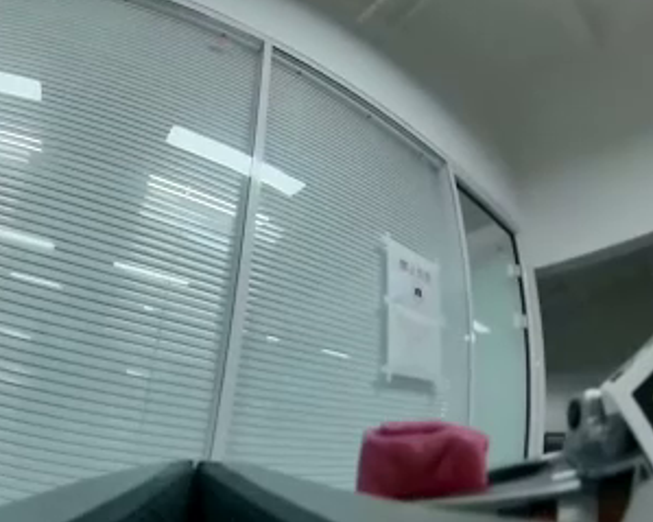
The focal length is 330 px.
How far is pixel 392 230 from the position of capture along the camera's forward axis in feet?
4.791

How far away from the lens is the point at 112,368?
0.593 meters

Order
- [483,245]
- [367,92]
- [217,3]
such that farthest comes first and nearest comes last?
[483,245]
[367,92]
[217,3]

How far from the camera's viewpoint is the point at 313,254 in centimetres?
110.3

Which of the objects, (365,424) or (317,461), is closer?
(317,461)

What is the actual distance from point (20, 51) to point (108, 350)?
944 millimetres

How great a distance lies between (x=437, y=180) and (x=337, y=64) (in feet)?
2.680

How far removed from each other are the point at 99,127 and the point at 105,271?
42.4 centimetres

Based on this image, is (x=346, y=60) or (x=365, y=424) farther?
(x=346, y=60)

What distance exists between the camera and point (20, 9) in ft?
2.104

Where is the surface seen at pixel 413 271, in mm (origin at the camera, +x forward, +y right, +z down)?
(1482, 368, 43)

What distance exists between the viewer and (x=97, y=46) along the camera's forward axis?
792mm

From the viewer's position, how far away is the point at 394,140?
1752 mm

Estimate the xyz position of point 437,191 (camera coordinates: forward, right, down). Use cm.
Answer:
(191.5, 61.3, -37.6)

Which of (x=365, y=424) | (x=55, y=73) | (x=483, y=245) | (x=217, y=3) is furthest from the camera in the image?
(x=483, y=245)

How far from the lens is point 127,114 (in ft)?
2.610

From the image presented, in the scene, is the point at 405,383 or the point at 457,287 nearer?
the point at 405,383

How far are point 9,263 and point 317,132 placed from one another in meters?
1.175

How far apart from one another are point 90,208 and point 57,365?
0.394m

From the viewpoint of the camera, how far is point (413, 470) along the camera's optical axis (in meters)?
0.169

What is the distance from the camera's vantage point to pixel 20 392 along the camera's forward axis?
438mm

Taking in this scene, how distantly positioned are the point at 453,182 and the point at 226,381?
5.864ft

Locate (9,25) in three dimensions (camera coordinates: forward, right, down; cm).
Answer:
(60.5, -87.4, -81.4)
